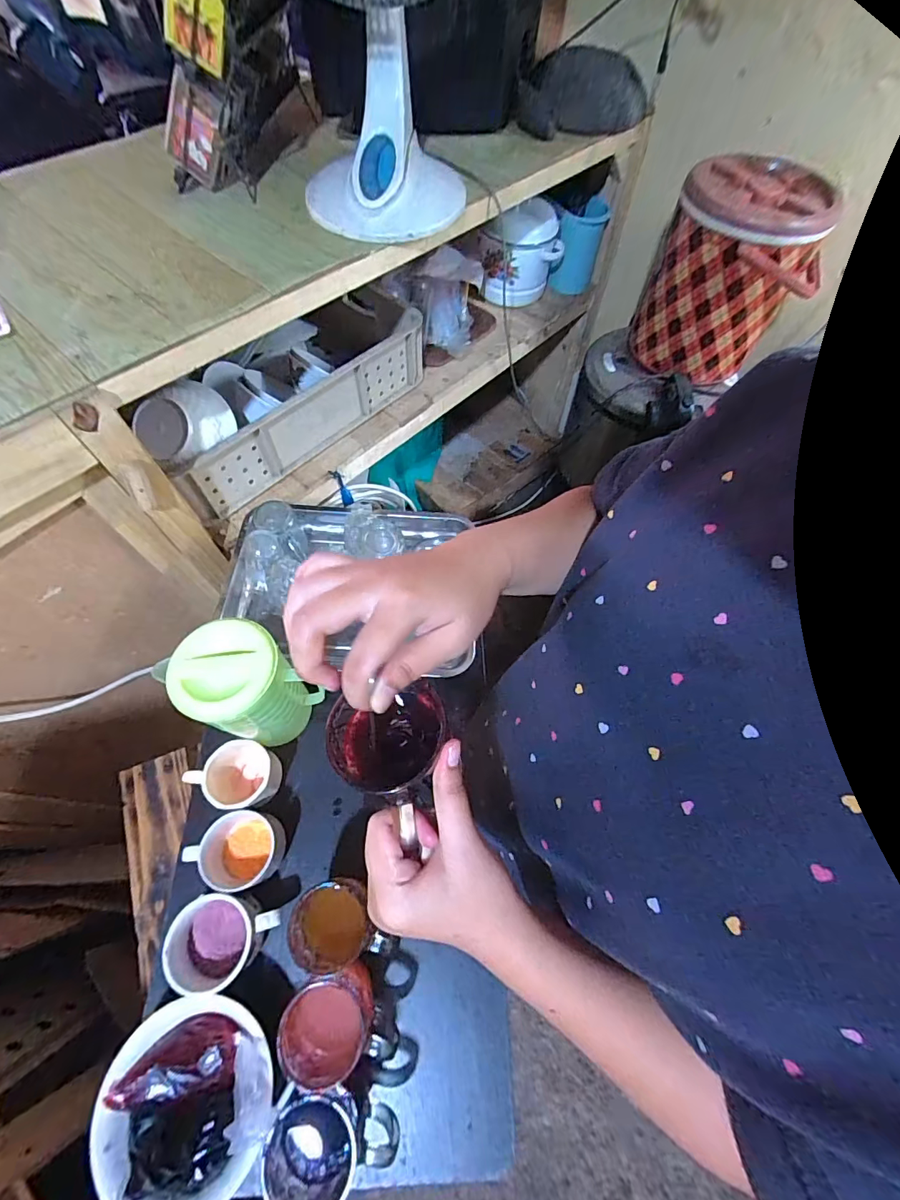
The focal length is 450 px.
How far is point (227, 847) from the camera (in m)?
0.501
